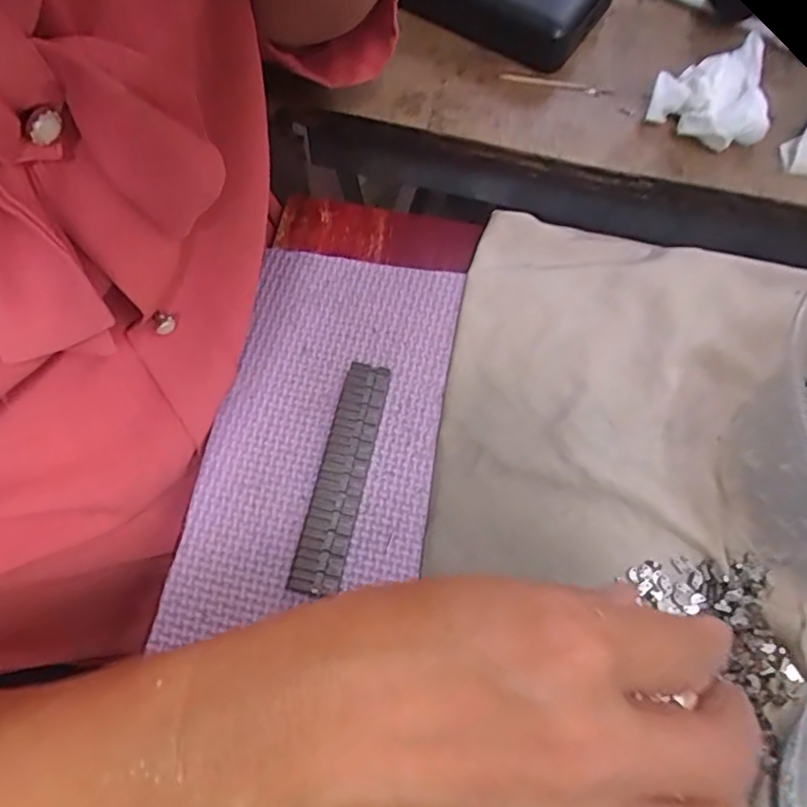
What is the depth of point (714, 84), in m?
0.27
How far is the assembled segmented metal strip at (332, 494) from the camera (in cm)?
25.5
